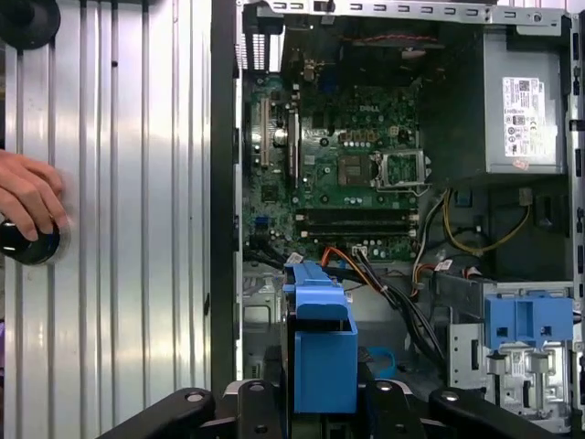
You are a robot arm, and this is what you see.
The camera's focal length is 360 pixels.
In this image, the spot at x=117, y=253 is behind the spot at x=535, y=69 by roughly 12cm.
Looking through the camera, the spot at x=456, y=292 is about 39cm away.
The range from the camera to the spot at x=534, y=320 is 33cm.
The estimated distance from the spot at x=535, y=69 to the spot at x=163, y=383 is 56cm.
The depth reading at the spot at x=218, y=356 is 31cm.
